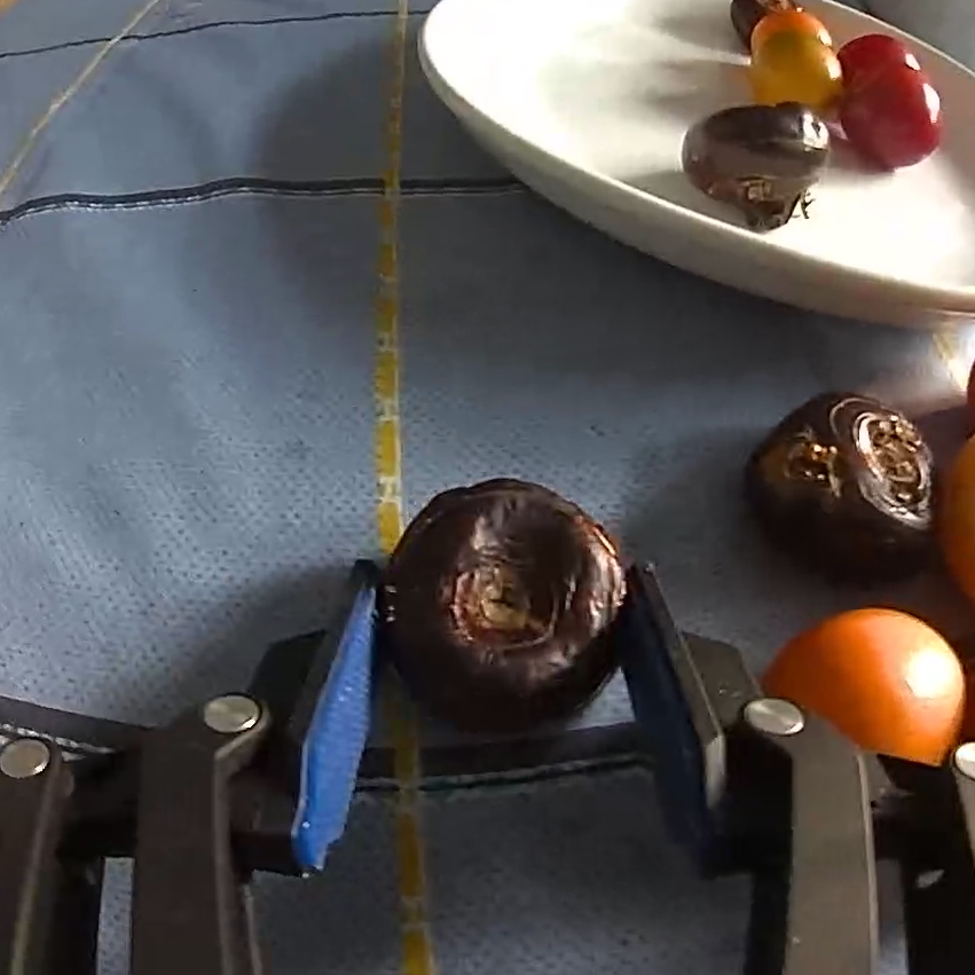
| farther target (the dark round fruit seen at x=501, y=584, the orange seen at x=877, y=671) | dark round fruit |
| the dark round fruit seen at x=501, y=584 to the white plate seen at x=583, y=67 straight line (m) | 0.223 |
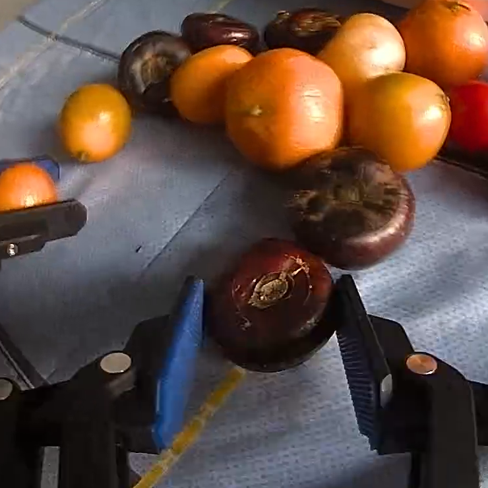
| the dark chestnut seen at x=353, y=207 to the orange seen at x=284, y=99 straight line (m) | 0.044 |
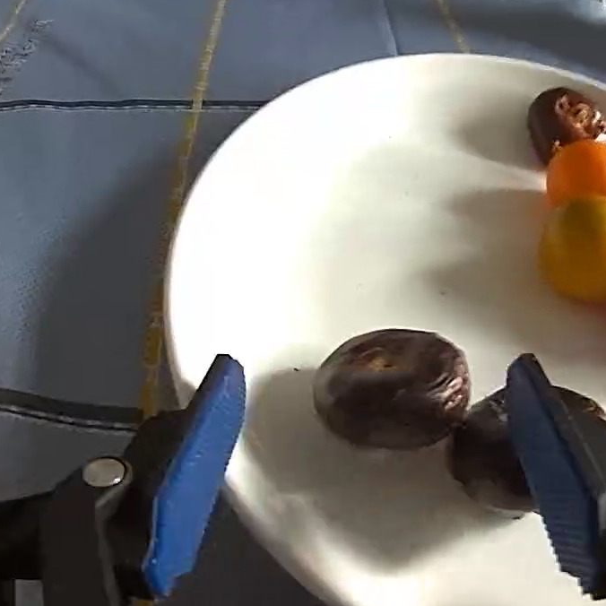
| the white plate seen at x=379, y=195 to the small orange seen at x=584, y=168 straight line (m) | 0.081 |
